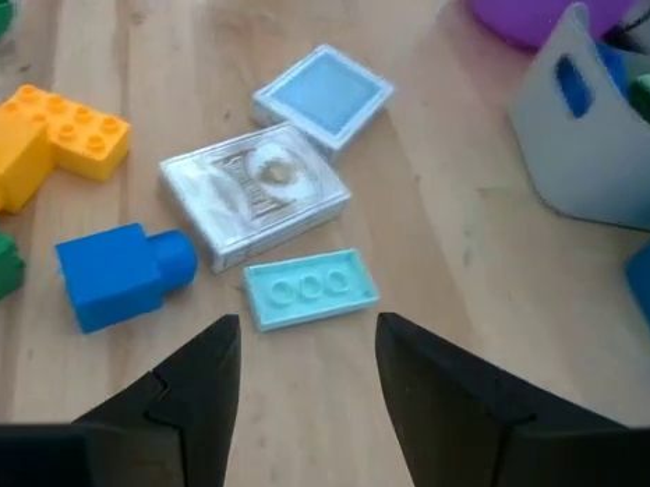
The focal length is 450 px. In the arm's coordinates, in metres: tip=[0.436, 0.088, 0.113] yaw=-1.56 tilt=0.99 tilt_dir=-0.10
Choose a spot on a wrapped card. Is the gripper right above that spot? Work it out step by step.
Wrapped card: at (253, 189)
Going straight down, the gripper lands at: (244, 438)
Error right in the picture ~ -0.003 m
Error up in the picture ~ 0.123 m
Picture right, in the arm's axes = (cos(yaw), sin(yaw)) = (cos(-1.56), sin(-1.56)) = (0.011, -1.000)
Picture up, in the arm's axes = (-sin(yaw), cos(yaw)) = (1.000, 0.011)
Move = error right * picture right + error up * picture up = -0.003 * (0.011, -1.000) + 0.123 * (1.000, 0.011) = (0.123, 0.004) m
New position = tip + move = (0.436, 0.088) + (0.123, 0.004) = (0.559, 0.092) m
Length of the move = sqrt(0.123**2 + 0.004**2) = 0.123 m
Lined up (within 0.02 m)? 0.123 >= 0.02, so no
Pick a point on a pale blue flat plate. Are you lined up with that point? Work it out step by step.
Pale blue flat plate: at (311, 288)
Going straight down, the gripper lands at: (244, 438)
Error right in the picture ~ 0.032 m
Error up in the picture ~ 0.073 m
Picture right, in the arm's axes = (cos(yaw), sin(yaw)) = (cos(-1.56), sin(-1.56)) = (0.011, -1.000)
Picture up, in the arm's axes = (-sin(yaw), cos(yaw)) = (1.000, 0.011)
Move = error right * picture right + error up * picture up = 0.032 * (0.011, -1.000) + 0.073 * (1.000, 0.011) = (0.073, -0.031) m
New position = tip + move = (0.436, 0.088) + (0.073, -0.031) = (0.509, 0.057) m
Length of the move = sqrt(0.073**2 + (-0.031)**2) = 0.079 m
Lined up (within 0.02 m)? 0.079 >= 0.02, so no
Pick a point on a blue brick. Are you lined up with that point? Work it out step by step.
Blue brick: at (123, 274)
Going straight down, the gripper lands at: (244, 438)
Error right in the picture ~ -0.058 m
Error up in the picture ~ 0.056 m
Picture right, in the arm's axes = (cos(yaw), sin(yaw)) = (cos(-1.56), sin(-1.56)) = (0.011, -1.000)
Picture up, in the arm's axes = (-sin(yaw), cos(yaw)) = (1.000, 0.011)
Move = error right * picture right + error up * picture up = -0.058 * (0.011, -1.000) + 0.056 * (1.000, 0.011) = (0.055, 0.059) m
New position = tip + move = (0.436, 0.088) + (0.055, 0.059) = (0.491, 0.147) m
Length of the move = sqrt(0.055**2 + 0.059**2) = 0.081 m
Lined up (within 0.02 m)? 0.081 >= 0.02, so no
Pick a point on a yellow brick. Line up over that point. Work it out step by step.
Yellow brick: at (31, 140)
Going straight down, the gripper lands at: (244, 438)
Error right in the picture ~ -0.115 m
Error up in the picture ~ 0.123 m
Picture right, in the arm's axes = (cos(yaw), sin(yaw)) = (cos(-1.56), sin(-1.56)) = (0.011, -1.000)
Picture up, in the arm's axes = (-sin(yaw), cos(yaw)) = (1.000, 0.011)
Move = error right * picture right + error up * picture up = -0.115 * (0.011, -1.000) + 0.123 * (1.000, 0.011) = (0.122, 0.116) m
New position = tip + move = (0.436, 0.088) + (0.122, 0.116) = (0.558, 0.204) m
Length of the move = sqrt(0.122**2 + 0.116**2) = 0.168 m
Lined up to begin with (within 0.02 m)? 0.168 >= 0.02, so no
